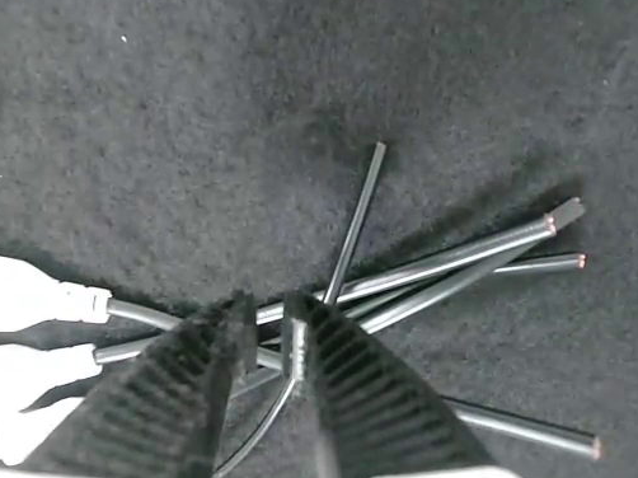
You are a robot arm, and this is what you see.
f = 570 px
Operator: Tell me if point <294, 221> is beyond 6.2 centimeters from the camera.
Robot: yes
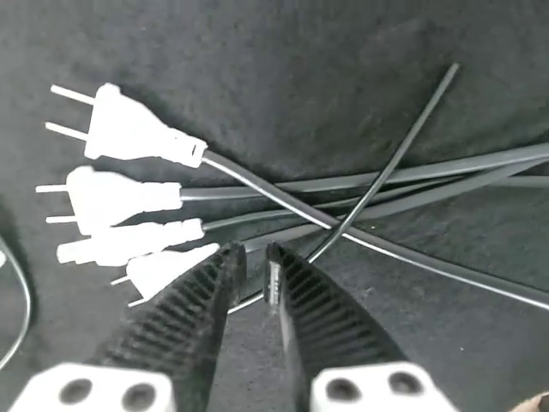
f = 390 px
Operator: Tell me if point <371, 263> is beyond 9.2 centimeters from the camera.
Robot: yes
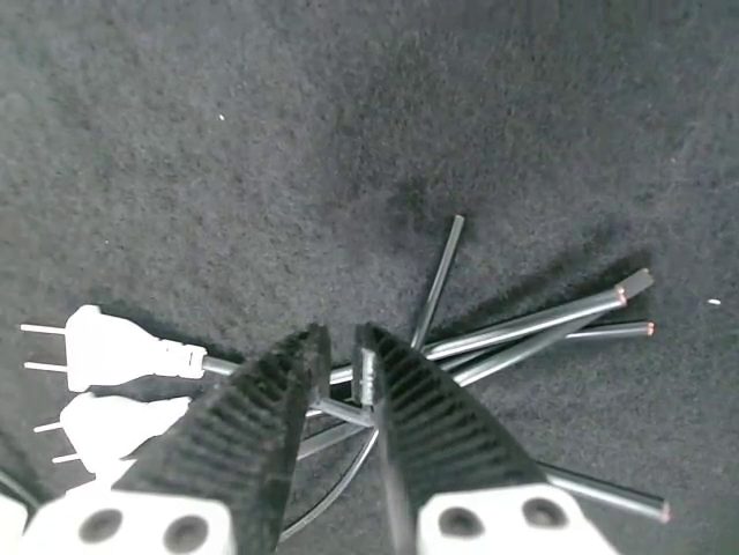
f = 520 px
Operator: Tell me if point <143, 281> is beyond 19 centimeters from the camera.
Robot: no
